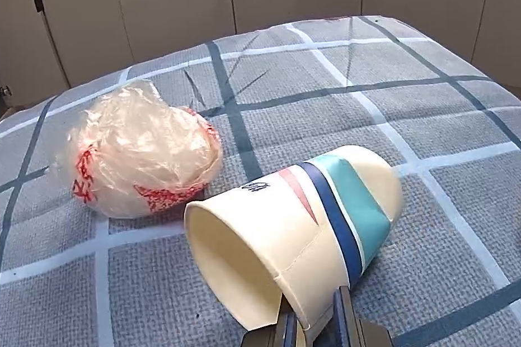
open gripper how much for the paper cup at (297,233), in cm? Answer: 6.0 centimetres
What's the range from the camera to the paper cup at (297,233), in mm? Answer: 119 millimetres
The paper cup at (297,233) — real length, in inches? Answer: 3.3 inches
